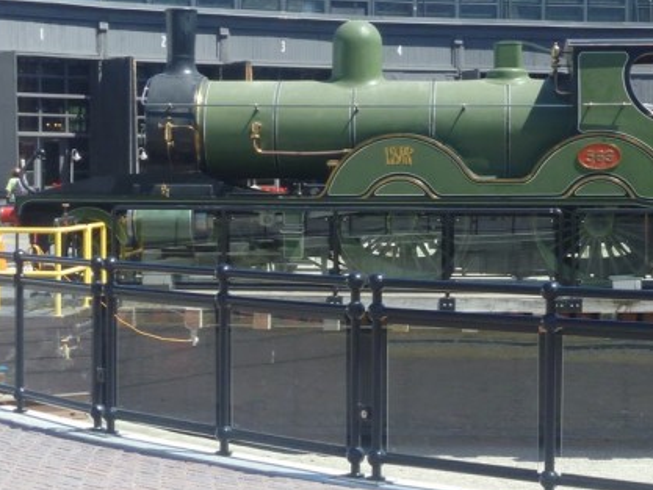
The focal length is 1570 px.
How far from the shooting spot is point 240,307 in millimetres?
10655

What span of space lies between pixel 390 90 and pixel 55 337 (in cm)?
918

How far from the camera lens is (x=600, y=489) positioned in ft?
29.0

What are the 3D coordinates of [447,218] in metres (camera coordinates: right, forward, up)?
(1.49, 19.27, 0.33)

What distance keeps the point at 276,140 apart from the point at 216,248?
160 centimetres

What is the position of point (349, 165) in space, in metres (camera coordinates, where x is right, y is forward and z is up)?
(0.30, 19.67, 1.00)

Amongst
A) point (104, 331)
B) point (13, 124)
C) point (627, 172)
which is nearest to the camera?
point (104, 331)

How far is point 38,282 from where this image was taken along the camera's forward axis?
40.1 ft

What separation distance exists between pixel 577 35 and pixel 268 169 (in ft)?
88.0

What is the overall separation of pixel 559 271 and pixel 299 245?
332cm

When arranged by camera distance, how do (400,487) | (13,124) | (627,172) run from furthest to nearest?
1. (13,124)
2. (627,172)
3. (400,487)

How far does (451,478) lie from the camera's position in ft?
32.8

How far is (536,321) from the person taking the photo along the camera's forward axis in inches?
364

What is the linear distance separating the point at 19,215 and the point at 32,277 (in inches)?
348

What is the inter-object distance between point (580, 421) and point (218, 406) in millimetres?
2719

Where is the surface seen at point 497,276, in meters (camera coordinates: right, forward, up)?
(2.13, 19.44, -0.39)

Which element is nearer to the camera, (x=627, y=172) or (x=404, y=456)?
(x=404, y=456)

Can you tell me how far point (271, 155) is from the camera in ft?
67.1

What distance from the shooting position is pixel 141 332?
11395 millimetres

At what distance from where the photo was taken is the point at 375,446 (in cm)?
977

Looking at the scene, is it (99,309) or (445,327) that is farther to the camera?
(99,309)

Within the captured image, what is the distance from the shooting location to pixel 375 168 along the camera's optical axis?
64.3 feet

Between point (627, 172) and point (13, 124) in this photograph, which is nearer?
point (627, 172)
